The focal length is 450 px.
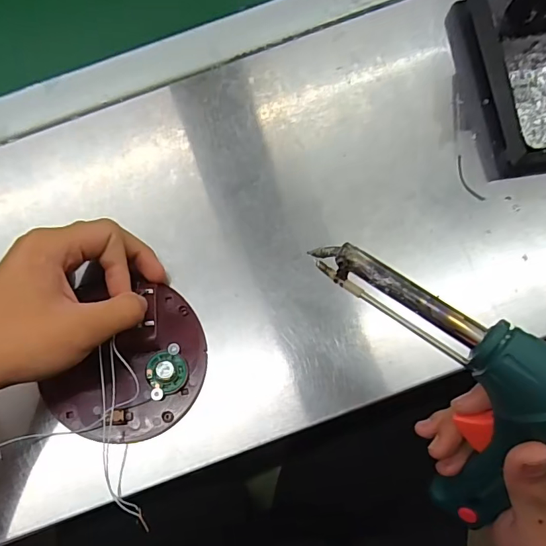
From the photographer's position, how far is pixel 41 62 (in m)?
0.57

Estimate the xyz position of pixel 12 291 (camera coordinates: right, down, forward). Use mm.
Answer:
(-153, 13, 256)

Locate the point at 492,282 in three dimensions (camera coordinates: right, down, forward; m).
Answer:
(0.161, 0.012, 0.351)

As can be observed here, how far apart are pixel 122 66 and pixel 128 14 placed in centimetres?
23.2

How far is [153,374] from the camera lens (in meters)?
0.31

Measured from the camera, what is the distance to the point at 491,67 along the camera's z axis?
15.46 inches

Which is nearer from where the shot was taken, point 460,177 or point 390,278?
point 390,278

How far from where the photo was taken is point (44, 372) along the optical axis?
0.25m

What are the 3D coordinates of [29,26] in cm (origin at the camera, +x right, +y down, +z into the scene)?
(-27.7, -26.7, 55.6)

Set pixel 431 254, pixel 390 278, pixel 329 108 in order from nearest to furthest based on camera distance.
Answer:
1. pixel 390 278
2. pixel 431 254
3. pixel 329 108

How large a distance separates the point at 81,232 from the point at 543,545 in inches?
12.00

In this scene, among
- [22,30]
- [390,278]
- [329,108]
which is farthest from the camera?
[22,30]

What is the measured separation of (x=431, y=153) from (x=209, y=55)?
7.79 inches

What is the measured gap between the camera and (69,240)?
0.28 metres

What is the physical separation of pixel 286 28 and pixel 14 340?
1.086 feet

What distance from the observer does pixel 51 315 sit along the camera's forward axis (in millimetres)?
257

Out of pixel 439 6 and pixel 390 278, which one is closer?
pixel 390 278

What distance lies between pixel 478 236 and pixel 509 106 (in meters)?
0.10

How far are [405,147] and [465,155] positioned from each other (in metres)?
0.05

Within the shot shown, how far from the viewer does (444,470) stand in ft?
0.88

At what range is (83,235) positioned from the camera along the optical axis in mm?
283

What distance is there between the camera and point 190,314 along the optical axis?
33.3 cm
